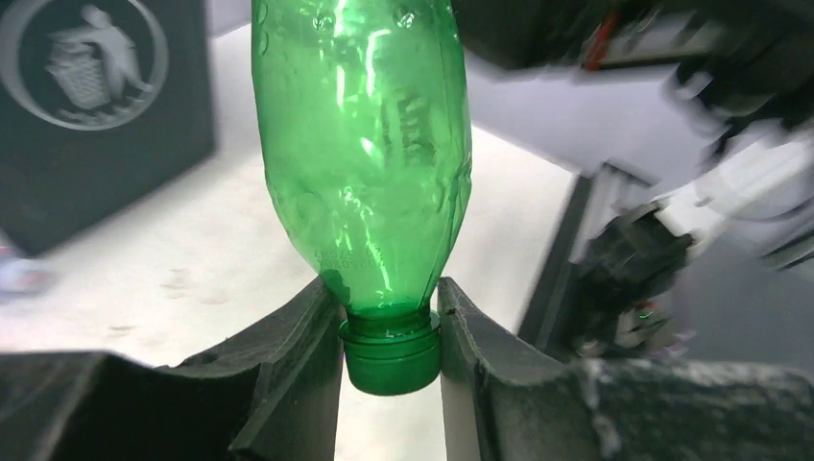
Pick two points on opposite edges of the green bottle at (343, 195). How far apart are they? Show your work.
Real span ≈ 5.3 cm
Edge pixels: (272, 202), (470, 183)
Span in pixels = sqrt((470 - 272)^2 + (202 - 183)^2) = 199 px
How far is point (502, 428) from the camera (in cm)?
5.3
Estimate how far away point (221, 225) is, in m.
0.509
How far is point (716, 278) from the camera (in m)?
0.597
